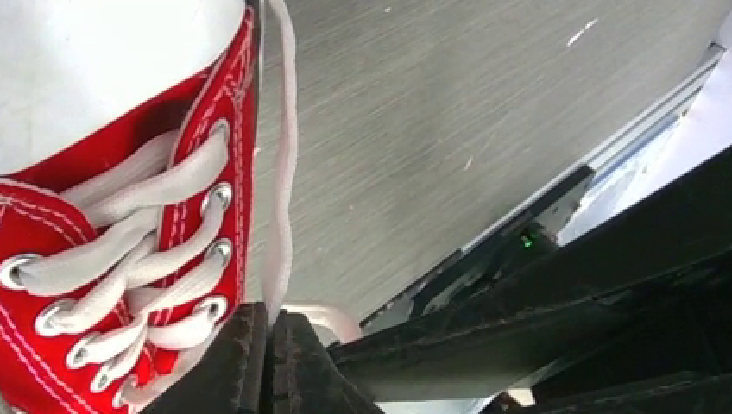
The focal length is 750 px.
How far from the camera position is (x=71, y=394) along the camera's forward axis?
0.159m

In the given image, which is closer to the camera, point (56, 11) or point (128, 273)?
point (56, 11)

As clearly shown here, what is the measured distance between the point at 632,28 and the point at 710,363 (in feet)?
1.141

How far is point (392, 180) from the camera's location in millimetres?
345

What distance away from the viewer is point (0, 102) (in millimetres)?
103

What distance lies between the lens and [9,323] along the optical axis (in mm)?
134

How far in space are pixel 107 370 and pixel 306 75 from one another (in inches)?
4.56

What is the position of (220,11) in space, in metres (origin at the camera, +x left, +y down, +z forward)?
(0.026, -0.035, 0.130)

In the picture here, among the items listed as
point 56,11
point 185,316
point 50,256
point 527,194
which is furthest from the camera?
point 527,194

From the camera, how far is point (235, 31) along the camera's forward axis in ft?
0.453

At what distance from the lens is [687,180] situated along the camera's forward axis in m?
0.158

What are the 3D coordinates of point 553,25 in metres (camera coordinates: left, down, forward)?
(-0.087, -0.086, 0.368)

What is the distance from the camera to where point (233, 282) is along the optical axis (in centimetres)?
17.9

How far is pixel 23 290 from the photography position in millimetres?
130

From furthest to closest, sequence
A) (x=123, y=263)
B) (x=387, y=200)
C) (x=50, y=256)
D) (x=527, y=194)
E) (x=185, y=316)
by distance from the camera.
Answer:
(x=527, y=194), (x=387, y=200), (x=185, y=316), (x=123, y=263), (x=50, y=256)

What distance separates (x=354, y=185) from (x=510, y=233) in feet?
0.800

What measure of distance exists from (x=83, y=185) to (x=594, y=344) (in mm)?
112

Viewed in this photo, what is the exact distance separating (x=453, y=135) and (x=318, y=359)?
26.8 cm

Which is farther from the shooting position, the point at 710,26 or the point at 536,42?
the point at 710,26

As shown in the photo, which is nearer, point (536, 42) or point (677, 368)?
point (677, 368)

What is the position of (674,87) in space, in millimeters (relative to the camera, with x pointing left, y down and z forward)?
(-256, -100, 661)

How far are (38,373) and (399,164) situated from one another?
216 millimetres

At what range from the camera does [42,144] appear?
0.113m
